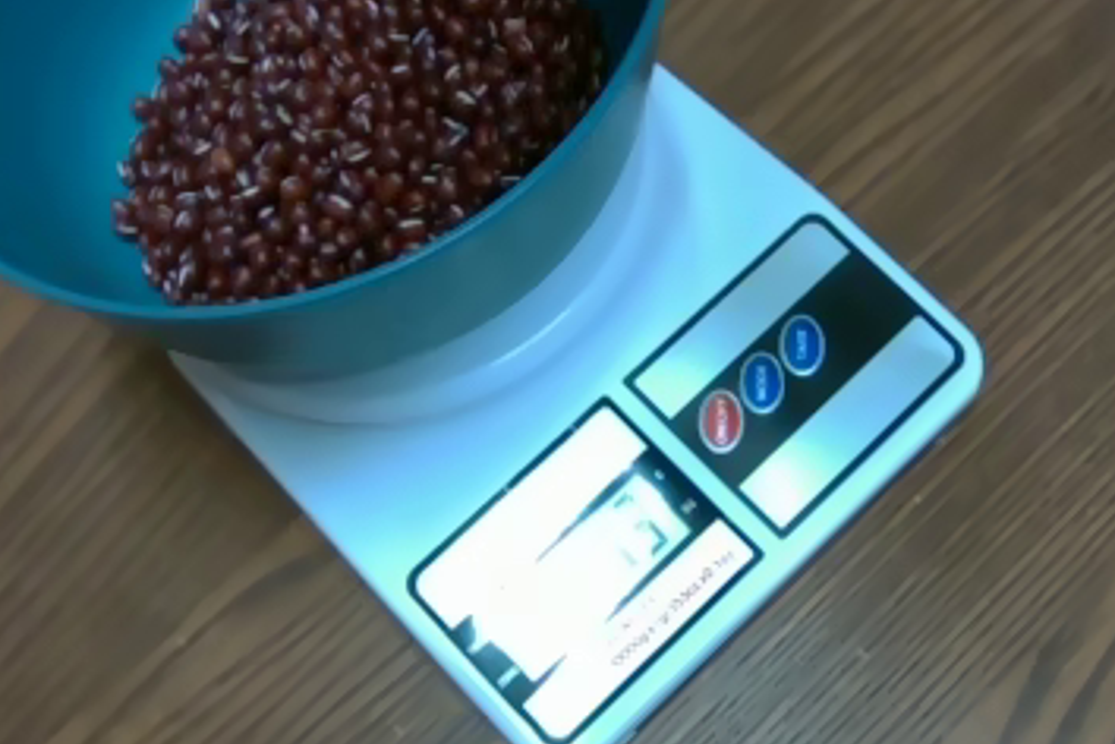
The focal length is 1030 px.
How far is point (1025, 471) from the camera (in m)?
0.261
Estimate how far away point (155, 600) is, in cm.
27.2
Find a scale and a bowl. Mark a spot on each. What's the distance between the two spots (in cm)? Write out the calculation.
Scale: pixel (581, 480), depth: about 25.0 cm
Bowl: pixel (14, 48), depth: about 23.3 cm
Difference in the image plane: about 16.3 cm
Depth difference = 25.0 - 23.3 = 1.7 cm
Straight-line distance = sqrt(difference in the image plane^2 + depth difference^2) = sqrt(16.3^2 + 1.7^2) = 16.4 cm
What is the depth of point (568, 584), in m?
0.245
